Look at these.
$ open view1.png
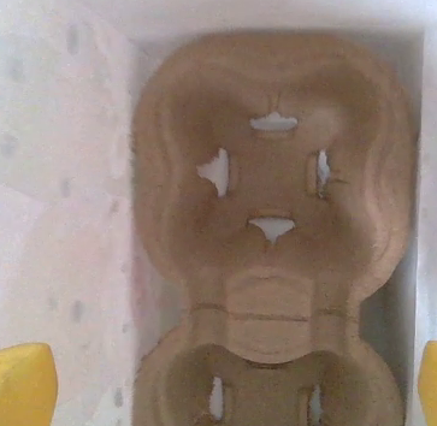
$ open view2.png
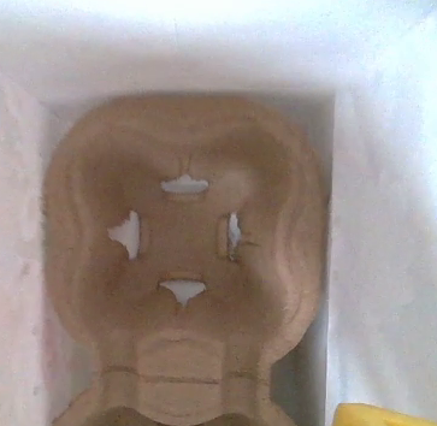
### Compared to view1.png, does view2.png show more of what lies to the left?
no

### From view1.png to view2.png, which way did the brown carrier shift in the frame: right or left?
left

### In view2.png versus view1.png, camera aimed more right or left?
right

